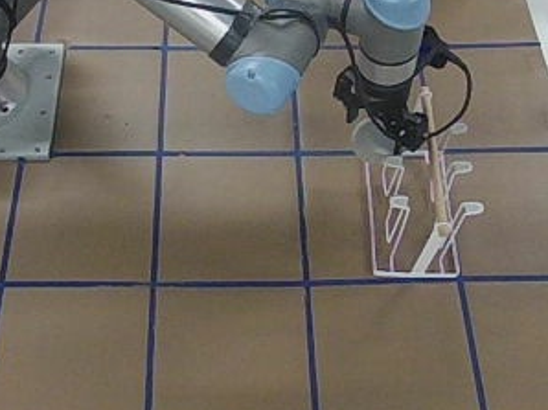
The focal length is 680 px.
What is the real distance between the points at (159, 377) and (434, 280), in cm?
44.9
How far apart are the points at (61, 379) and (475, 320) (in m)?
0.624
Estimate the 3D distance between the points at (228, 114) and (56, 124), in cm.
30.7
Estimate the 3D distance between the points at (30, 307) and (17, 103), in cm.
36.9
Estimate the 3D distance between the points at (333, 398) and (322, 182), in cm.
35.6
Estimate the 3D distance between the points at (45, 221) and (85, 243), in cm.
8.2
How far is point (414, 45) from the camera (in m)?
0.815
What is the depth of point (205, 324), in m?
1.028
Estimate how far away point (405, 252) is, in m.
1.076
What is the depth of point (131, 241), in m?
1.098
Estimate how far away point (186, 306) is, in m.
1.041
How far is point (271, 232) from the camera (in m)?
1.105
